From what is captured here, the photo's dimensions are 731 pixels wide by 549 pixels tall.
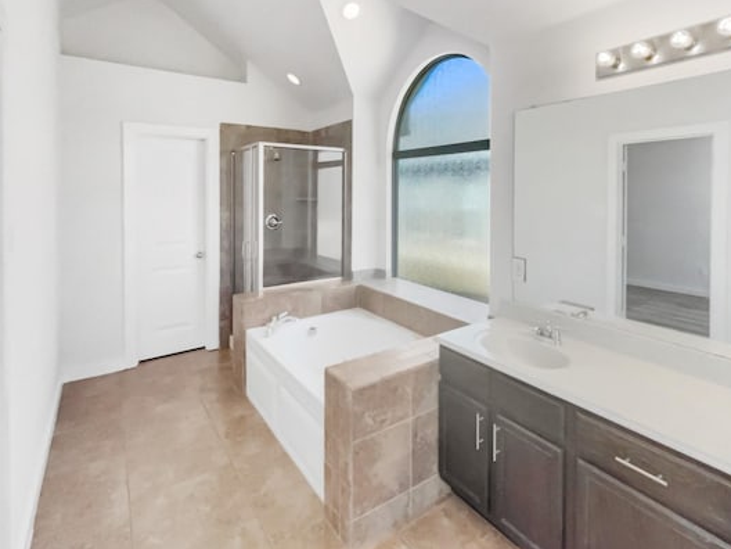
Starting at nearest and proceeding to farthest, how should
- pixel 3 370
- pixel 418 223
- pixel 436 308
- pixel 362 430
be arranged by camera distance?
pixel 3 370 < pixel 362 430 < pixel 436 308 < pixel 418 223

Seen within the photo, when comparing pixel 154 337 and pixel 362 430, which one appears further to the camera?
pixel 154 337

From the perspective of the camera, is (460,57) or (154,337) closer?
(460,57)

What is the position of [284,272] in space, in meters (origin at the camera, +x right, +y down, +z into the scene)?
(-0.73, -0.03, 3.90)

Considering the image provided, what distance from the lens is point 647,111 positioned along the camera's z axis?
5.35 ft

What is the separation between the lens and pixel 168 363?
12.8 feet

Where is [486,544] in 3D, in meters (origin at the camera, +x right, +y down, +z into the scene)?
(0.52, 1.14, 1.81)

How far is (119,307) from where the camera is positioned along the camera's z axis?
375 cm

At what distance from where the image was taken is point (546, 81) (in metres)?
2.05

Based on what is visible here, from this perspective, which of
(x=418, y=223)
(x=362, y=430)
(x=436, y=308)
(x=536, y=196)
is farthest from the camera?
(x=418, y=223)

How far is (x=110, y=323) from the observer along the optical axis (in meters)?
3.74

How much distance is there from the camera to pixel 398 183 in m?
3.82

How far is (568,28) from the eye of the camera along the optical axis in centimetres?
191

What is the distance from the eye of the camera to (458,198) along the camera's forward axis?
126 inches

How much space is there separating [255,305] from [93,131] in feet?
6.46

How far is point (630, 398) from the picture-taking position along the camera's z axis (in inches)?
53.3

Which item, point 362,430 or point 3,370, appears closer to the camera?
point 3,370

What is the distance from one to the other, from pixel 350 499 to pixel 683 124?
79.9 inches

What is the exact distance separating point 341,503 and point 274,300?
6.02 feet

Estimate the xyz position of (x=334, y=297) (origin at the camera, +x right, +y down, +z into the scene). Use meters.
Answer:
(-0.26, 0.19, 3.69)

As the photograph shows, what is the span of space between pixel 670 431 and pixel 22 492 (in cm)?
244

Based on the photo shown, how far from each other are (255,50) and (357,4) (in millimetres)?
1360

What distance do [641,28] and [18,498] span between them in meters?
3.19
